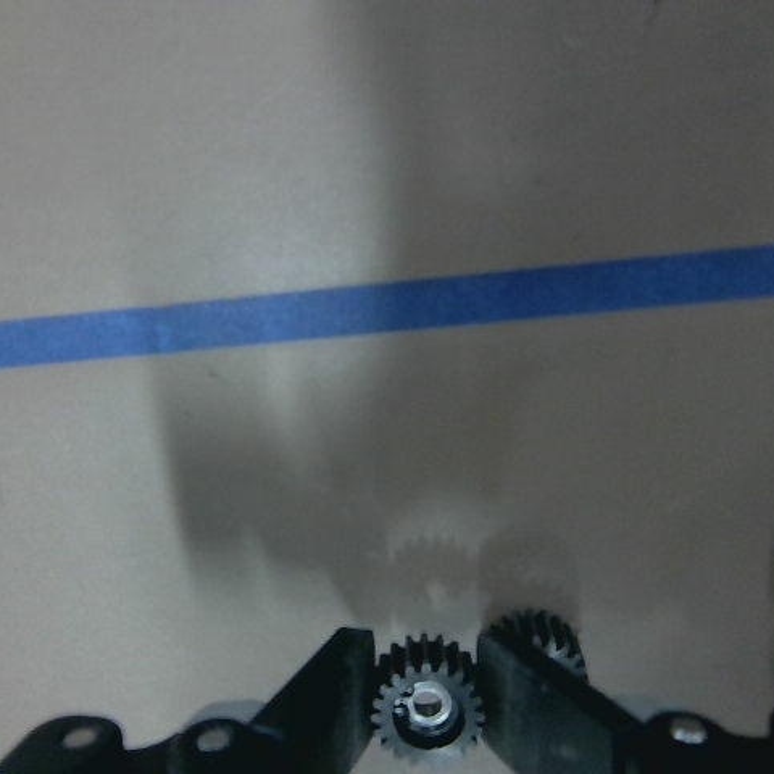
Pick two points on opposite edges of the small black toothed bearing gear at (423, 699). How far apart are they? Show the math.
Physical size: about 2.0 cm
Edges: (374, 699), (479, 699)
Apparent size = 479 - 374 = 105 px
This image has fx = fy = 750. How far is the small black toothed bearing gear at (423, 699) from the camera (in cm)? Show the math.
Depth = focal length * physical size / apparent size = 750 * 2.0 / 105 = 14.3 cm
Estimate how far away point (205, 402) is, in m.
0.159
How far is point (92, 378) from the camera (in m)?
0.159
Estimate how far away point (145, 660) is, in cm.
17.8
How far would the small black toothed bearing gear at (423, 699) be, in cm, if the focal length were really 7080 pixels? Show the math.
Depth = focal length * physical size / apparent size = 7080 * 2.0 / 105 = 134.9 cm
